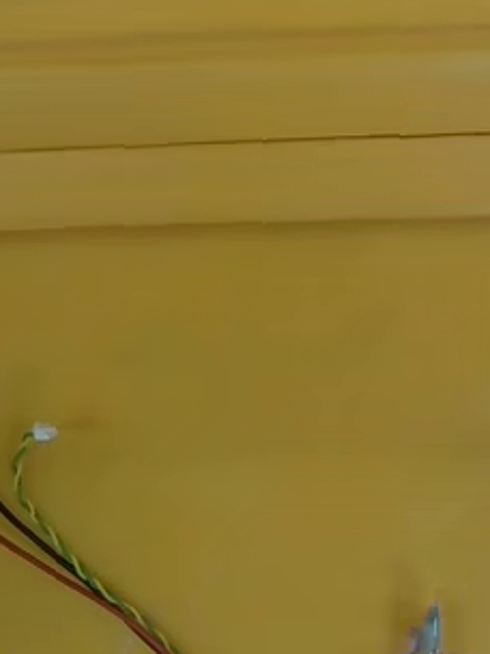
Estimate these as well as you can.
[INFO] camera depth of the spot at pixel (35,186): 15.6 centimetres
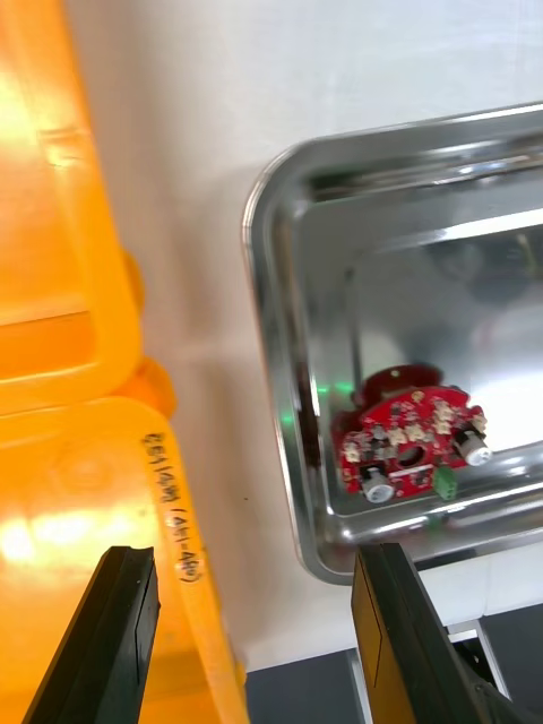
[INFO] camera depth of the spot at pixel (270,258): 20.4 centimetres
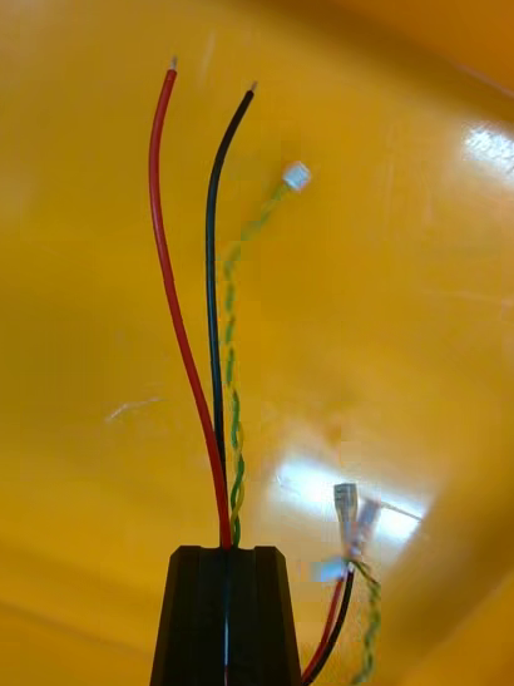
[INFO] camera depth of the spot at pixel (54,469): 19.2 centimetres
